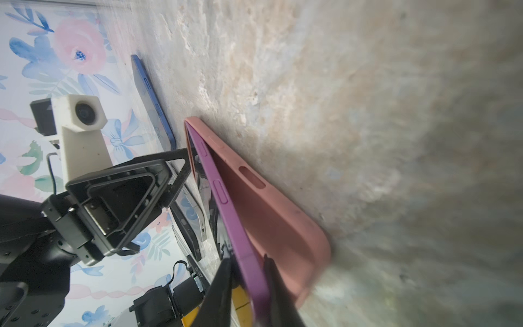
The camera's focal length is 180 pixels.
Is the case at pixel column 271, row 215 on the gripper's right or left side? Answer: right
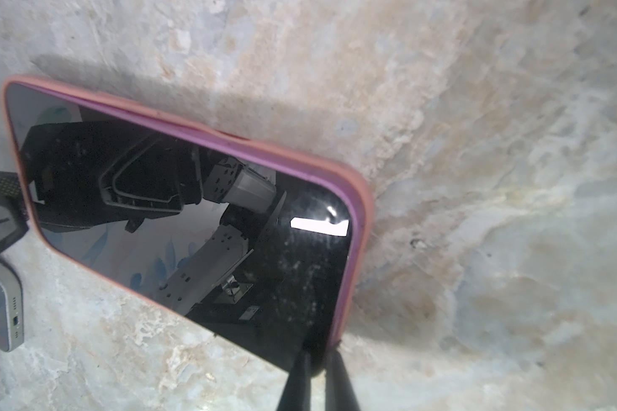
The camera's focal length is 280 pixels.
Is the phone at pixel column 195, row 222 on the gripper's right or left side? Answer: left
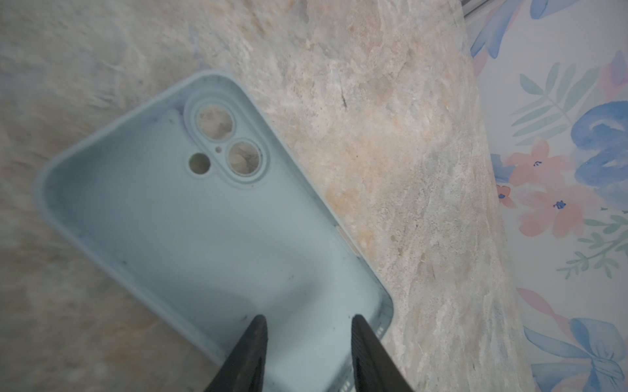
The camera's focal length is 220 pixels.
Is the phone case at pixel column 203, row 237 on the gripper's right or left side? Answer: left
